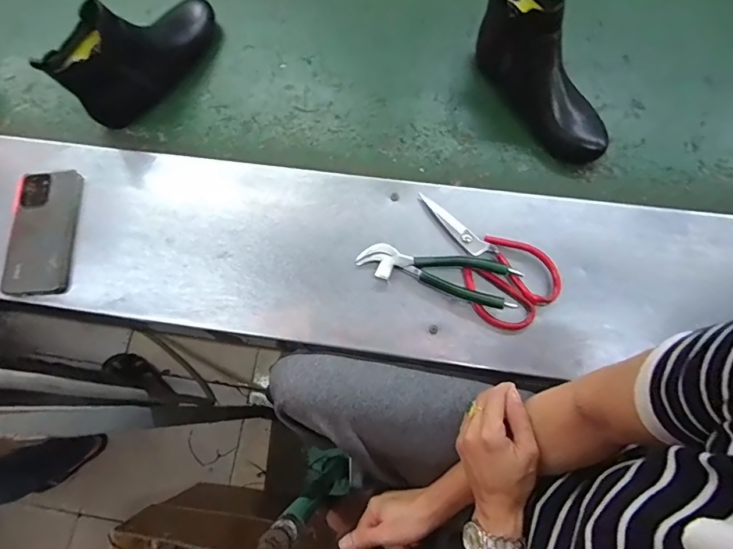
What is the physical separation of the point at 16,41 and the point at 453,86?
0.737 meters

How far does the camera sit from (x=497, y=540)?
1.286ft

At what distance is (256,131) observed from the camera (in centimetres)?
63.6

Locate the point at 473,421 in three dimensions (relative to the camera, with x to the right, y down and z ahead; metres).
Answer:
(0.108, 0.148, 0.426)

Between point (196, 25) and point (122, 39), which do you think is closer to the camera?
point (122, 39)

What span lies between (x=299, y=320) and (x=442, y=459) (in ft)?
0.774

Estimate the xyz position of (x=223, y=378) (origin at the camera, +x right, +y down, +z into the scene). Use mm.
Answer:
(-432, 315, 1280)

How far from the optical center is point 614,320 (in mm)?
505

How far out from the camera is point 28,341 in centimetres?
131.9

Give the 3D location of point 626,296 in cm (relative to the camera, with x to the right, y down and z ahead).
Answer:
(31.5, 2.7, 51.3)

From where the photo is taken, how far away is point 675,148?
0.596 metres

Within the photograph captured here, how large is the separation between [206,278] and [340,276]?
0.171m

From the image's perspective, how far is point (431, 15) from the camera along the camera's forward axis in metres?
0.717

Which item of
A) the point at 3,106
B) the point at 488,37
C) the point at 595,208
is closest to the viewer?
the point at 595,208

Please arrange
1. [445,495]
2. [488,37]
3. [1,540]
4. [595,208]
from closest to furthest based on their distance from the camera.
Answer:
[445,495]
[595,208]
[488,37]
[1,540]

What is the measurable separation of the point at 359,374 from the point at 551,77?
0.458 m

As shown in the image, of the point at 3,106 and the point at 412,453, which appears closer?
the point at 412,453

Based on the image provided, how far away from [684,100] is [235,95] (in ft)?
2.162

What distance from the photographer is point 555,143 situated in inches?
23.36

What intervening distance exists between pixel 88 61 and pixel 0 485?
98.8 centimetres

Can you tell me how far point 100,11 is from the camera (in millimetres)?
533

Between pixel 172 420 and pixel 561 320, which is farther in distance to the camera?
pixel 172 420

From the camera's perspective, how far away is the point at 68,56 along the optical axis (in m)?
0.531
